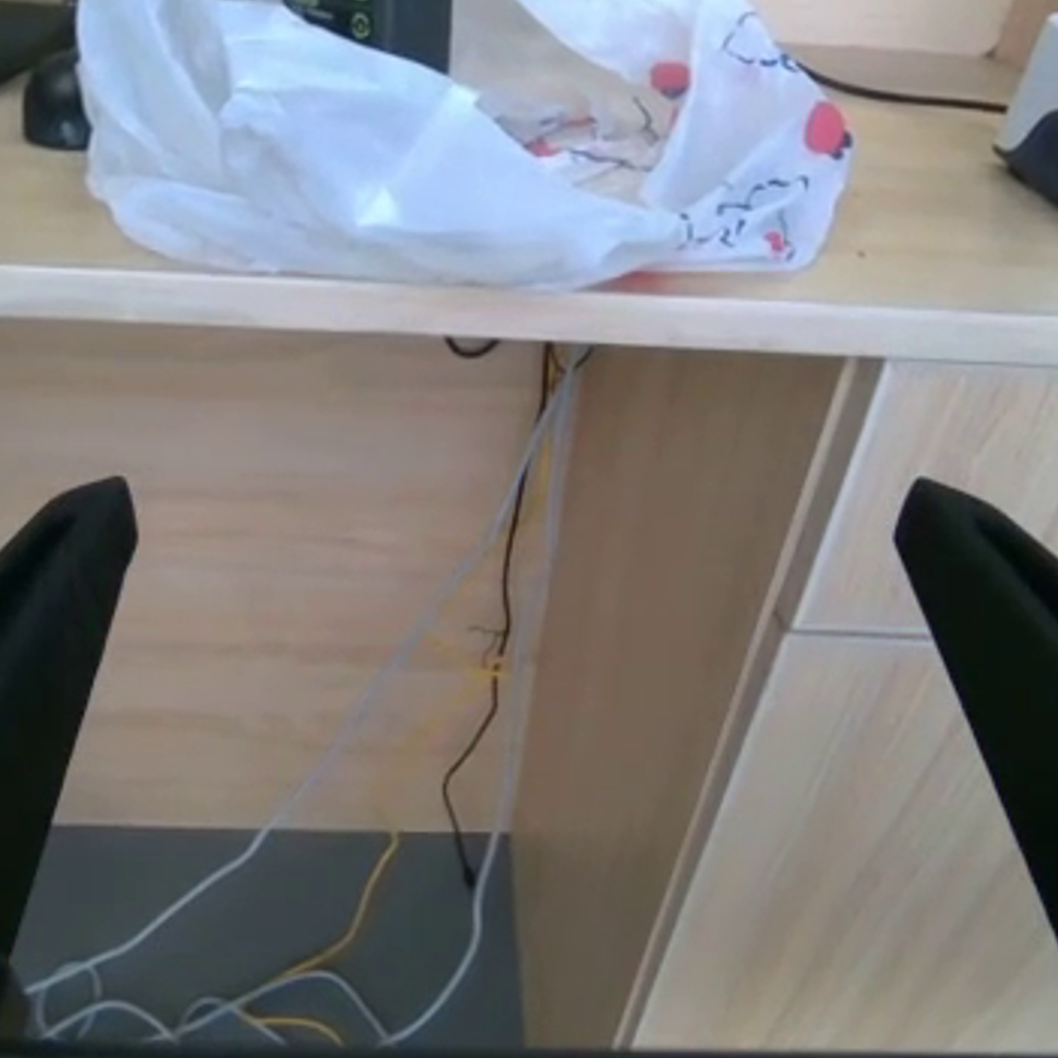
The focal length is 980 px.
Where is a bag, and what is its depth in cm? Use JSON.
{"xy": [302, 155], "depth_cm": 23.8}
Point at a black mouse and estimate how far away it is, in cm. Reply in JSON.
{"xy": [52, 94], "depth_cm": 42.6}
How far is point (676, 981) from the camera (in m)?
0.585
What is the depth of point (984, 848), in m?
0.522
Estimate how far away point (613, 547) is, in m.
0.695
